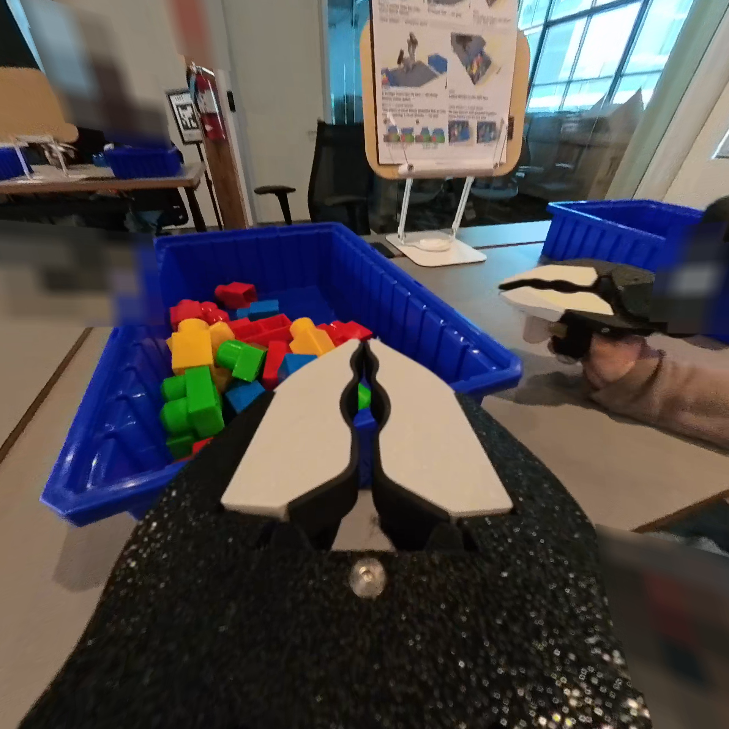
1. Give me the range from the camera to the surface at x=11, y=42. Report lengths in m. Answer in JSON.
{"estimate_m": 1.14}
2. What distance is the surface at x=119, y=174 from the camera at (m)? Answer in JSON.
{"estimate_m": 1.44}
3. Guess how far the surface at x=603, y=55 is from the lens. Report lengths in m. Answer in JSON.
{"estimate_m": 3.50}
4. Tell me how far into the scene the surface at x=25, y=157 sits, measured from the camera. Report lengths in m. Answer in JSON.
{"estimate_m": 1.37}
